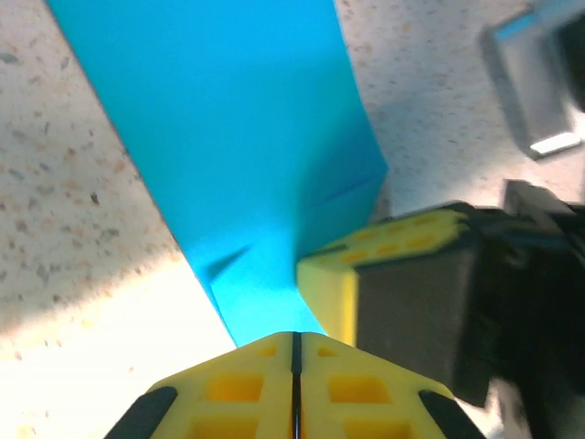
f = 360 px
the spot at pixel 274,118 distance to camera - 13.4 cm
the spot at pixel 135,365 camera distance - 12.4 cm
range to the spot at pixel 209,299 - 13.3 cm
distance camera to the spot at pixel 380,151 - 16.3 cm
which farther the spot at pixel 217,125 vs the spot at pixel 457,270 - the spot at pixel 217,125
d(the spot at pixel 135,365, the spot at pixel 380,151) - 13.2 cm
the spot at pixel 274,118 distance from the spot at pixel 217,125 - 2.3 cm
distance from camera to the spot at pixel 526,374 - 10.3 cm
